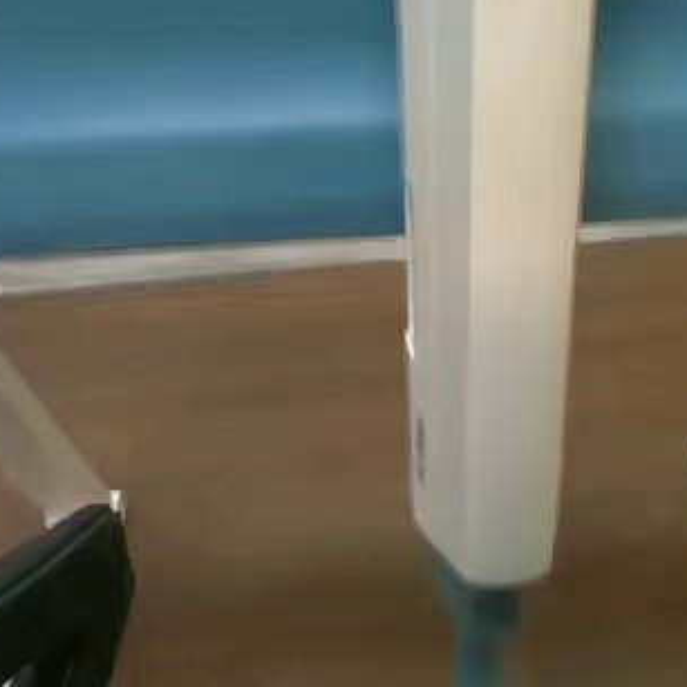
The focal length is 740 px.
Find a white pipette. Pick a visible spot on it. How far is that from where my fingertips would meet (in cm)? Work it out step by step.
Where the fingertips would meet: pixel (429, 513), depth ≈ 9.9 cm
White pipette: pixel (488, 240), depth ≈ 9.8 cm
Forward = object depth - fingertip depth = 9.8 - 9.9 = -0.1 cm
Right of the fingertips ≈ 0.8 cm
Down from the fingertips ≈ -3.7 cm
Total distance = √(forward² + right² + down²) = √((-0.1)² + 0.8² + (-3.7)²) = 3.8 cm
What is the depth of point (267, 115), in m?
0.118
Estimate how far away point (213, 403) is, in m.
0.386
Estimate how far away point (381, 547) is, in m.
0.316
